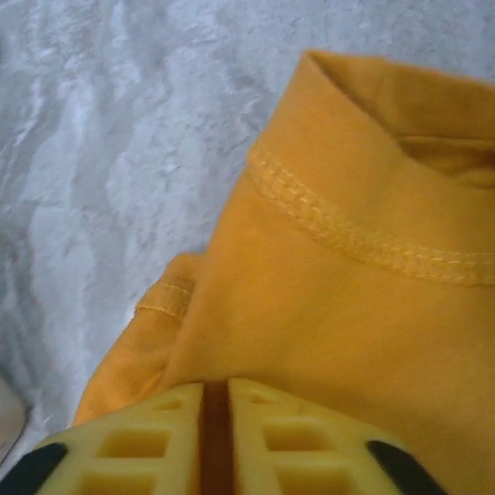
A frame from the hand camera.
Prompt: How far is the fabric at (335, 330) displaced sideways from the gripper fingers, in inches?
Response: My estimate is 1.0 inches to the right.

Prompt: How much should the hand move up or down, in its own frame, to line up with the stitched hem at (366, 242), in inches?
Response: The gripper should go 1.4 inches up.

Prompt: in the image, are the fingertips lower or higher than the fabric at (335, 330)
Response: The fingertips are lower in the image.

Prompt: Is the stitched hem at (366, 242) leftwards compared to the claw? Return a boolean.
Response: false

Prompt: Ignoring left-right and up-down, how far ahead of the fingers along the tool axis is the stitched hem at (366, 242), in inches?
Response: Around 0.5 inches to go.

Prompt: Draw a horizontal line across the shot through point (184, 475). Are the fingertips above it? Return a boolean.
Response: True.

